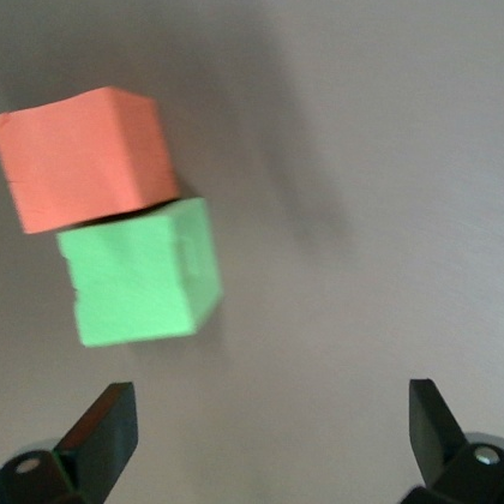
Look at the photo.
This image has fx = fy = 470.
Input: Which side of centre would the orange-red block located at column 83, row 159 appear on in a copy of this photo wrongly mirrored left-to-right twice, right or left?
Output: left
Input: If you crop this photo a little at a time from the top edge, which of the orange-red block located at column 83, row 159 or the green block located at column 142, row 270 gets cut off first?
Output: the orange-red block
